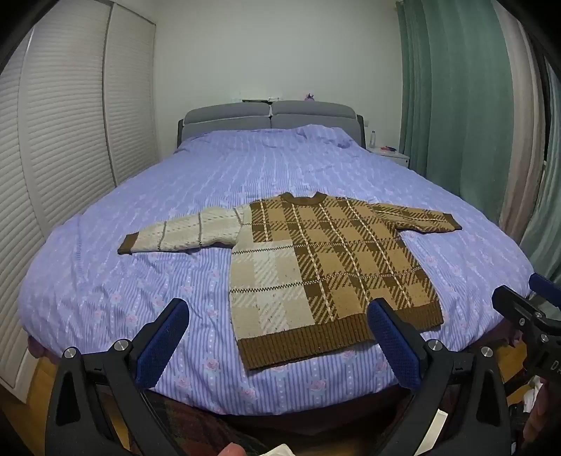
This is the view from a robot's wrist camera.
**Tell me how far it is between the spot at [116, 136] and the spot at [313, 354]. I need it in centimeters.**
208.6 centimeters

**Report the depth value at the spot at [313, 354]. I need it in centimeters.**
27.2 centimeters

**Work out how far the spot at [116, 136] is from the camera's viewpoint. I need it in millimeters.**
1338 millimeters

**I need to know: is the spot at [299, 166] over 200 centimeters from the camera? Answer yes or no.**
no

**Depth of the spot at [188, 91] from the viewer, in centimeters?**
182.1 centimeters

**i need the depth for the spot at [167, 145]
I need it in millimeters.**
2120 millimeters

